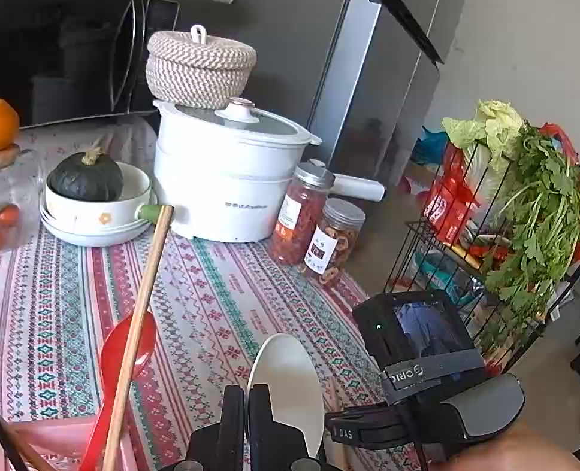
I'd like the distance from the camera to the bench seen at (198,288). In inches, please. Around 17.9 inches.
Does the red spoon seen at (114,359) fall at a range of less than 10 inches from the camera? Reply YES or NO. YES.
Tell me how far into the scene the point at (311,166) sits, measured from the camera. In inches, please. Around 21.1 inches.
